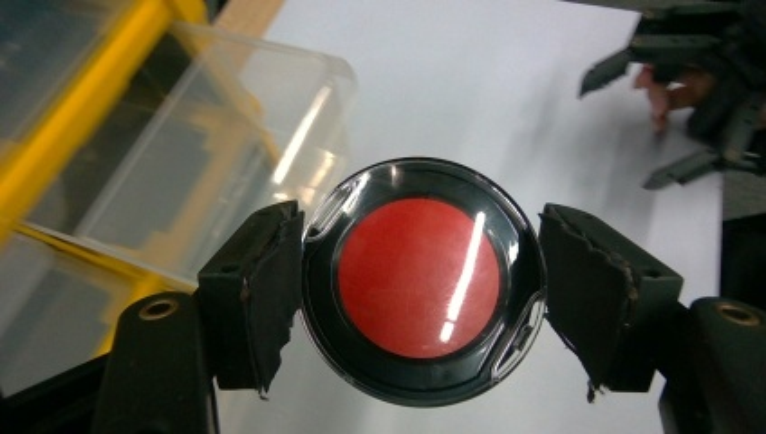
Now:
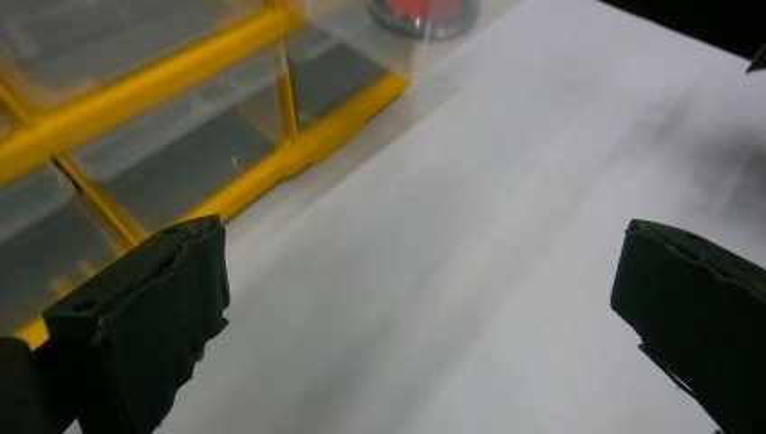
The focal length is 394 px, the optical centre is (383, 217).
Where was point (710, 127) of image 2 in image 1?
[581, 109]
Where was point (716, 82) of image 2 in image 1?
[579, 49]
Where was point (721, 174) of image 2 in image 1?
[597, 163]
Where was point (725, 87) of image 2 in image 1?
[588, 53]
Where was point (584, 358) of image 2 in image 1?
[514, 404]
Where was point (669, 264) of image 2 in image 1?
on the gripper
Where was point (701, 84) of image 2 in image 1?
[566, 58]
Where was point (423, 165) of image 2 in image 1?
hidden
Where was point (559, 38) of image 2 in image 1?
[425, 57]
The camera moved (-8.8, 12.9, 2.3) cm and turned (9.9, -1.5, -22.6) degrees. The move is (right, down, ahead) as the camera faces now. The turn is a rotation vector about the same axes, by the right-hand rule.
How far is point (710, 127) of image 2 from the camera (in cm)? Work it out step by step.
In image 1: (581, 109)
Lens distortion: small
Without the rotation = (581, 109) rotated by (-9.9, 1.5, 22.6) degrees = (604, 262)
Parallax in y = 262 - 127 = 135 px
Pixels from centre = 262 - 217 = 45 px
Depth = (focal length × move down - pixels from centre × move ahead) / parallax = (394 × 12.9 - 45 × 2.3) / 135 = (5082.6 - 103.5) / 135 = 4979.1 / 135 = 36.9 cm
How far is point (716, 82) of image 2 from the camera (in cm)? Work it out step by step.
In image 1: (579, 49)
Lens distortion: small
Without the rotation = (579, 49) rotated by (-9.9, 1.5, 22.6) degrees = (619, 207)
Parallax in y = 207 - 82 = 125 px
Pixels from centre = 207 - 217 = -10 px
Depth = (focal length × move down - pixels from centre × move ahead) / parallax = (394 × 12.9 - (-10) × 2.3) / 125 = (5082.6 - (-23)) / 125 = 5105.6 / 125 = 40.8 cm
